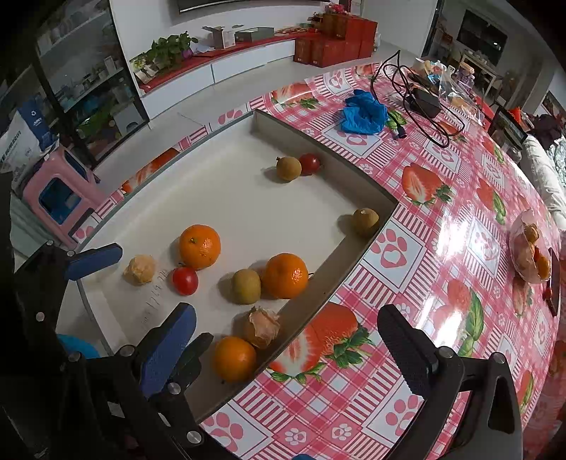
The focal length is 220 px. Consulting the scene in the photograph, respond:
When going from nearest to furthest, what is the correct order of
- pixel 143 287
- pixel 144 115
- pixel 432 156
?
pixel 143 287 → pixel 432 156 → pixel 144 115

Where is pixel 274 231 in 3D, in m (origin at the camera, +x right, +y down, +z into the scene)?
(-0.010, -0.010, 0.207)

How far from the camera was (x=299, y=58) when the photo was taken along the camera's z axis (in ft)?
5.14

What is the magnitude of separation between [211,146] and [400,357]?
0.876ft

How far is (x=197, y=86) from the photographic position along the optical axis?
1.17 metres

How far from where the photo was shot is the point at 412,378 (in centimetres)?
6.3

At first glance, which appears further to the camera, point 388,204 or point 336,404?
point 388,204

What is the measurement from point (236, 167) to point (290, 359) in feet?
0.69

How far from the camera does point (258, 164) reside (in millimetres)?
242

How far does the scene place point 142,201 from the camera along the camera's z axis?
204 millimetres

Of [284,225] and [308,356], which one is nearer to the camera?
[308,356]

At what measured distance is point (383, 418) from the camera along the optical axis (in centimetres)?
13.5

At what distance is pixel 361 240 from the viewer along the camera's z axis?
0.20 m

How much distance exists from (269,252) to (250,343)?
0.08m

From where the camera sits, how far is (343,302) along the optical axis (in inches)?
7.23

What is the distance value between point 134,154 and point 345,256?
4.527ft

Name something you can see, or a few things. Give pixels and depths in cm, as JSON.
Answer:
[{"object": "strawberry tablecloth", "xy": [425, 226], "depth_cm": 21.9}]

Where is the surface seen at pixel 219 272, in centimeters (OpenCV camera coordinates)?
(-5.9, 2.8, 18.8)
